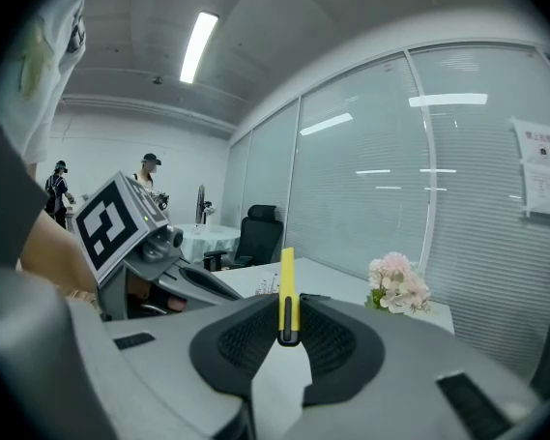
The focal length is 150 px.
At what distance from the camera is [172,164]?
2.69m

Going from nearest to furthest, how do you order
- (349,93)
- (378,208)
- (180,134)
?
1. (378,208)
2. (349,93)
3. (180,134)

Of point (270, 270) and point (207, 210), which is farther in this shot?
point (207, 210)

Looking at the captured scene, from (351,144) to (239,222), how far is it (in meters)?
1.97

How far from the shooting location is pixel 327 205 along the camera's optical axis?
3.416ft

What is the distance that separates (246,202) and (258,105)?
1.73 m

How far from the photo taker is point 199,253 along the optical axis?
1401 mm

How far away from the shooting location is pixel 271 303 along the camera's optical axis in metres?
0.09

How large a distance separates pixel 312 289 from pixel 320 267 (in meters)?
0.34

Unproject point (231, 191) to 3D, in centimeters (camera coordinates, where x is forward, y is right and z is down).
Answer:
(281.9, -86.7, -55.5)

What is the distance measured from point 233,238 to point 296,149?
3.856 ft

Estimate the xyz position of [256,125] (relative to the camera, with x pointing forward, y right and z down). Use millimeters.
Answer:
(2105, -316, -1525)

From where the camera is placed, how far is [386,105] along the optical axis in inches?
25.61

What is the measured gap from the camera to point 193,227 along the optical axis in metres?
1.85

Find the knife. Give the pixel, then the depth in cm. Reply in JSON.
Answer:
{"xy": [287, 296], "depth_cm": 10.7}

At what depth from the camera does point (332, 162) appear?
3.309 feet

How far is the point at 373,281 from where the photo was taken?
0.23m

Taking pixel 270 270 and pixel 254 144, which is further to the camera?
pixel 254 144
